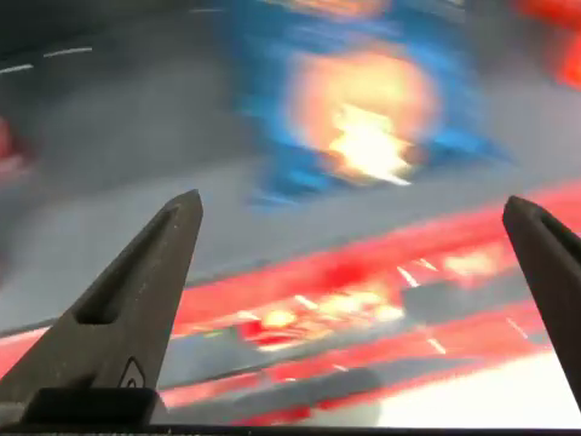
Operator: Does the blue bag at [352, 97] or the spot at [274, 250] sit farther from the camera?
Robot: The spot at [274, 250].
Operator: I'm trying to tell which is farther from the camera, the spot at [401, 196] or the spot at [30, 160].
Robot: The spot at [30, 160].
Operator: I want to know how far the spot at [176, 172] is from the camera. I need it in m.
Robot: 0.40 metres.
Operator: Check if the spot at [535, 240] is closer to camera than the spot at [93, 351]. (Y/N)
Robot: N.
Operator: what's the real distance the spot at [401, 196] to the blue bag at [352, 97]
I need it in m.
Robot: 0.10 metres.
Operator: What's the camera depth reading for the spot at [406, 59] in m?
Robot: 0.26 metres.
Operator: Give an estimate of the distance between the spot at [30, 160] and the spot at [535, 240]. I need it in m.
Robot: 0.50 metres.
